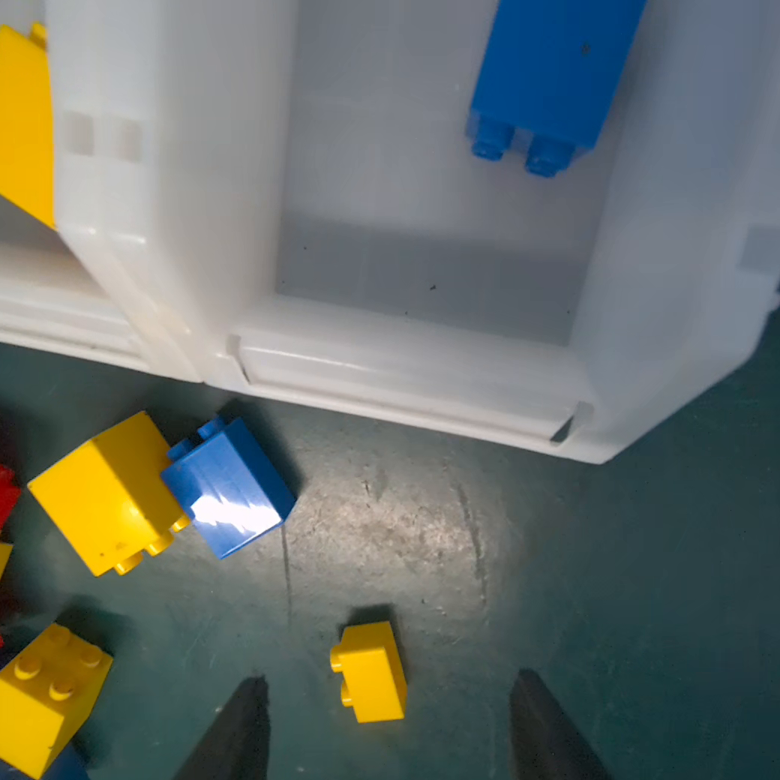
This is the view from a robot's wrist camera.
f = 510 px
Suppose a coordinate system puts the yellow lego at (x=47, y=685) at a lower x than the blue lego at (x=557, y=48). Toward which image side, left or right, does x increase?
right

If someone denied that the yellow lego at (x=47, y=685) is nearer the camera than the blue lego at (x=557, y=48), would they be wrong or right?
right

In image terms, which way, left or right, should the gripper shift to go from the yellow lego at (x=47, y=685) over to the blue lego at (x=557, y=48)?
right

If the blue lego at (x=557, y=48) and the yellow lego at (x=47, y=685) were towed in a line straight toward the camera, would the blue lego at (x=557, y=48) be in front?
yes

